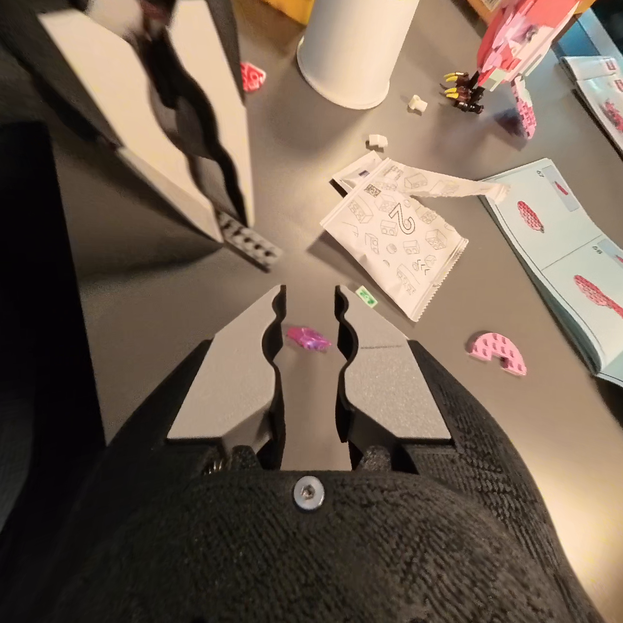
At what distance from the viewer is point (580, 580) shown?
171 mm

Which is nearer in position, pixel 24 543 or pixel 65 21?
pixel 65 21

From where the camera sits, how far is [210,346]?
0.302ft

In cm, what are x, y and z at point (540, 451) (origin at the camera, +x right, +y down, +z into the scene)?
(16.6, 10.2, 18.9)

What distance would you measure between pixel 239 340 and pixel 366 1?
0.240 meters

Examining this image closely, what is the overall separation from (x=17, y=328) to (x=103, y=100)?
7.00 inches

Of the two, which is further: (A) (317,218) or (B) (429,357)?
(A) (317,218)

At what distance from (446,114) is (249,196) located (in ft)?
0.790

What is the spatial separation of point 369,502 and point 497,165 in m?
0.332

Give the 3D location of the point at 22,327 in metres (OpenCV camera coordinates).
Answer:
(-0.209, 0.012, 0.189)

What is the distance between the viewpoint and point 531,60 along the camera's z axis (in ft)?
0.763

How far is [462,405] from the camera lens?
0.233 feet

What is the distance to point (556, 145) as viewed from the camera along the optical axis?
0.984 ft

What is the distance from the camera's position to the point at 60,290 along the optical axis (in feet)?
0.679

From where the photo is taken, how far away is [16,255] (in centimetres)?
20.8

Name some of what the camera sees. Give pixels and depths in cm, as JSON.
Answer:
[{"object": "pink brick model", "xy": [519, 37], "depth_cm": 21.7}, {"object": "white cup", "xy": [354, 50], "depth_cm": 19.8}, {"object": "open instruction booklet", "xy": [553, 242], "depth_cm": 24.9}, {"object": "pink half-round plate", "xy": [499, 352], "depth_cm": 19.9}, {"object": "torn white paper bag", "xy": [394, 242], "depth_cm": 19.7}]

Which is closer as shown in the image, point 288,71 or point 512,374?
point 512,374

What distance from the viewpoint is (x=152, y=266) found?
0.156 m
